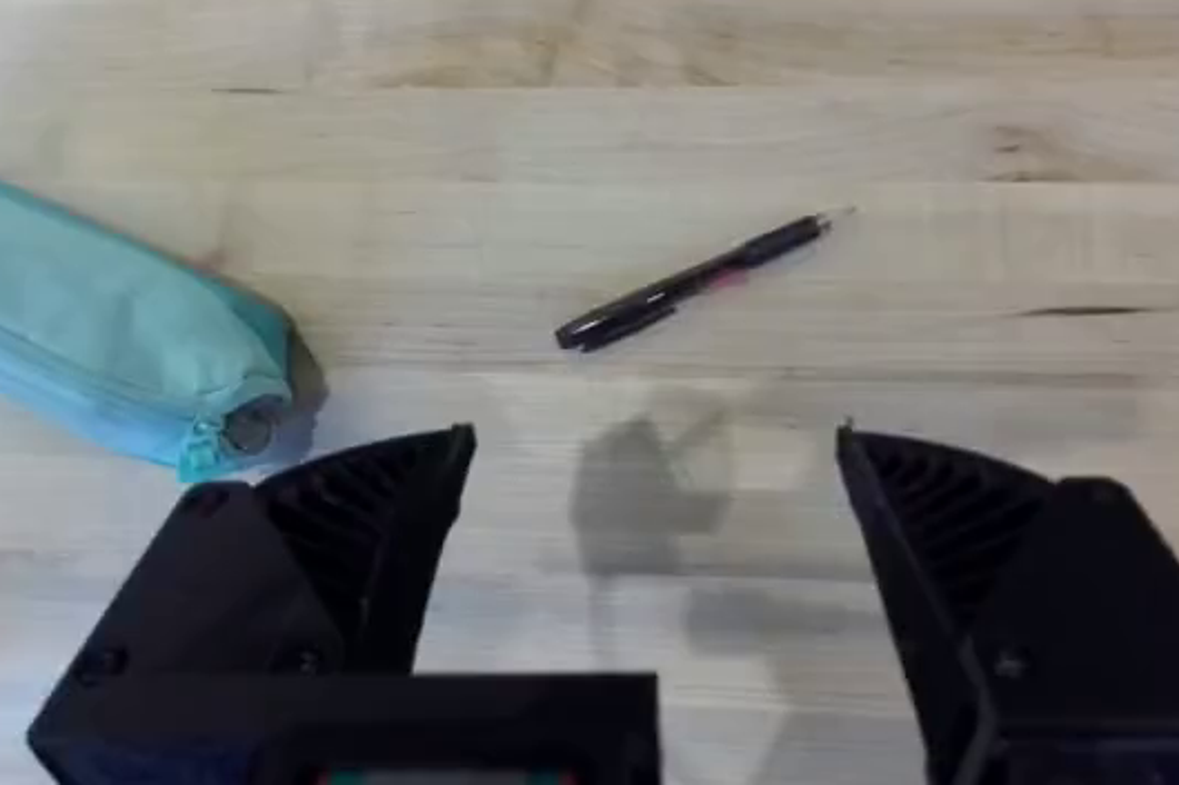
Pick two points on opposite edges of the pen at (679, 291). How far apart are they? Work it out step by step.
True span ≈ 13.8 cm
Edge pixels: (557, 346), (834, 223)
Span in the image = √((834 - 557)² + (346 - 223)²) = 303 px
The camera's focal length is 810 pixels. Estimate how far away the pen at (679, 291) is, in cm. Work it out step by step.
Depth = focal length × true span / span in the image = 810 × 13.8 / 303 = 36.9 cm
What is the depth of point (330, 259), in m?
0.39
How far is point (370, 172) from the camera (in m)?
0.39
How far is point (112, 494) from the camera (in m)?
0.39
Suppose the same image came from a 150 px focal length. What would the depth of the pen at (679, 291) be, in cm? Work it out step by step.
Depth = focal length × true span / span in the image = 150 × 13.8 / 303 = 6.8 cm
